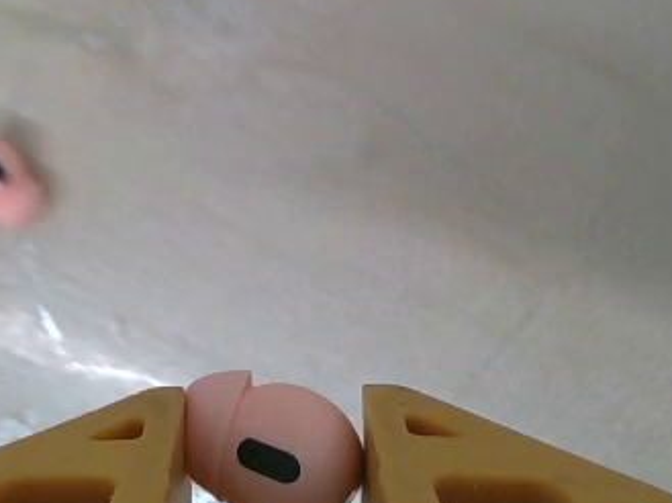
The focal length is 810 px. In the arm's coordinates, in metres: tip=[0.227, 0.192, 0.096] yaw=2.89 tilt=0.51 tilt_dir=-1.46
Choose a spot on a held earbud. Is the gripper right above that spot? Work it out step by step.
Held earbud: at (274, 452)
Going straight down, the gripper lands at: (278, 426)
Error right in the image ≈ 0.002 m
Error up in the image ≈ 0.001 m
Image right, in the arm's axes = (cos(yaw), sin(yaw)) = (cos(2.89), sin(2.89)) = (-0.969, 0.249)
Image up, in the arm's axes = (-sin(yaw), cos(yaw)) = (-0.249, -0.969)
Move = error right × image right + error up × image up = 0.002 × (-0.969, 0.249) + 0.001 × (-0.249, -0.969) = (-0.002, 0.000) m
New position = tip + move = (0.227, 0.192) + (-0.002, 0.000) = (0.225, 0.192) m
Length of the move = √((-0.002)² + 0.000²) = 0.002 m
Lined up (within 0.02 m)? 0.002 < 0.02, so yes
